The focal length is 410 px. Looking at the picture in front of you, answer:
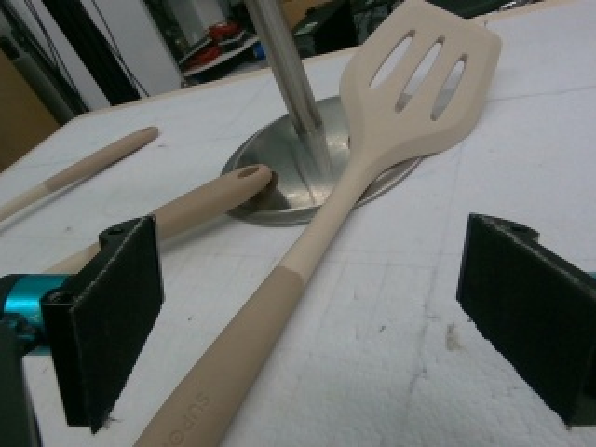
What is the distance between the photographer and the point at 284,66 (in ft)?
0.763

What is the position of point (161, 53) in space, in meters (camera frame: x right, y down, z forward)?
(-0.849, -1.057, 2.441)

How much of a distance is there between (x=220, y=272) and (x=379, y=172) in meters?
0.101

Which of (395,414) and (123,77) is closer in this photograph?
(395,414)

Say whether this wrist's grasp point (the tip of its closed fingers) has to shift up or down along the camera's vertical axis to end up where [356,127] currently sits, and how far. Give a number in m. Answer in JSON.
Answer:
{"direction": "up", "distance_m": 0.060}

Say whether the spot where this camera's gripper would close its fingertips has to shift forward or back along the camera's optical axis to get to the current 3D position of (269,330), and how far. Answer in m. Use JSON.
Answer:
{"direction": "forward", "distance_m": 0.047}

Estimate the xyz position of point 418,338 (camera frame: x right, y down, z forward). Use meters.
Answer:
(0.043, 0.042, 0.151)

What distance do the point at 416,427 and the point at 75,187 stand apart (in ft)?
1.274

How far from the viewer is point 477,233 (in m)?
0.097

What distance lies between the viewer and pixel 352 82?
0.772ft

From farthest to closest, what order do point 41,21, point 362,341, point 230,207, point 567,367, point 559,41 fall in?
point 41,21
point 559,41
point 230,207
point 362,341
point 567,367

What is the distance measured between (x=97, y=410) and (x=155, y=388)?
0.116 metres

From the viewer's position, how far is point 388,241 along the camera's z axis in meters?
0.191

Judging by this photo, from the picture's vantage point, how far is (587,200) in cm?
17.1

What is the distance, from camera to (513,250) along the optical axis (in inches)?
3.33

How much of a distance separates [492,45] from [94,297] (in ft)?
0.842

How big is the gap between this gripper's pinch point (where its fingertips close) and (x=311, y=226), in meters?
0.082

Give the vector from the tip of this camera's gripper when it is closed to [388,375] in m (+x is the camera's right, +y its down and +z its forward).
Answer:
(0.031, 0.047, 0.031)

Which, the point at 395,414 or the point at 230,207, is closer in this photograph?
the point at 395,414

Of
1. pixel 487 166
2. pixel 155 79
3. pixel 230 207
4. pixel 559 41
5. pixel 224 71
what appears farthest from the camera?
pixel 224 71

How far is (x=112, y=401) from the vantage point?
72 mm

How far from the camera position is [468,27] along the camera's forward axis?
0.245 meters

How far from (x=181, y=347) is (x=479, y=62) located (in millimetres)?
225

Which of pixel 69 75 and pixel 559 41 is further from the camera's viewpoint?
pixel 69 75

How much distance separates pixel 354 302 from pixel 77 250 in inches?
8.85

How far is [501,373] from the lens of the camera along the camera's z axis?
13.2 centimetres

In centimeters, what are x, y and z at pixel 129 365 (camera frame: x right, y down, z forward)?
(-3.4, 2.9, 7.9)
